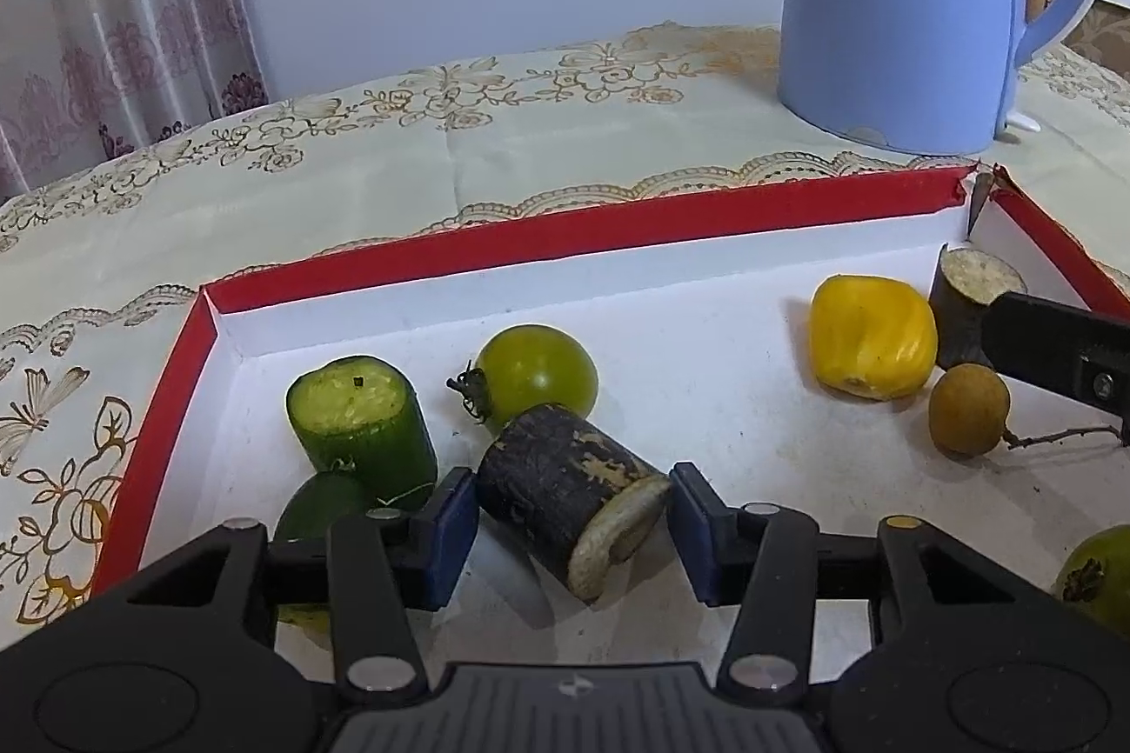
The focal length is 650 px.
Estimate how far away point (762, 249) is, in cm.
23.5
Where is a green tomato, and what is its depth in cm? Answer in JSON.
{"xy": [528, 365], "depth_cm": 16.7}
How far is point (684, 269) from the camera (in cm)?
23.5
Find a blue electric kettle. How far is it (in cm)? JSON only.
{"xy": [910, 40], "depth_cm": 29.1}
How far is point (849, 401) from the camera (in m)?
0.191
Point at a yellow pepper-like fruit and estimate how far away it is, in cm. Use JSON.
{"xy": [872, 334], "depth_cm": 18.3}
